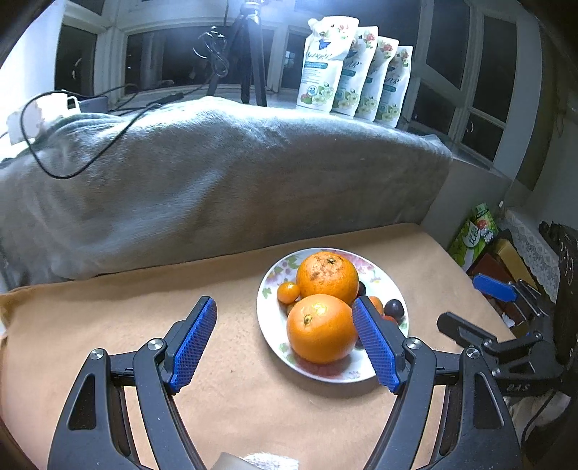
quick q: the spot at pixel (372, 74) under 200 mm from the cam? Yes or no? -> no
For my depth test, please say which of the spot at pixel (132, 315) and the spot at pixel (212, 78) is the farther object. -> The spot at pixel (212, 78), by depth.
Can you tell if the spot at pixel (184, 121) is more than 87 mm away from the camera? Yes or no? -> yes
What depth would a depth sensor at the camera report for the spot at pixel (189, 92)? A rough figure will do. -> Around 672 mm.
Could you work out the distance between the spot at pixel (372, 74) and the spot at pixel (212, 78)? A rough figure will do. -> 339 mm
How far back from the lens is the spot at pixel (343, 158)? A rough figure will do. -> Looks like 258 mm.
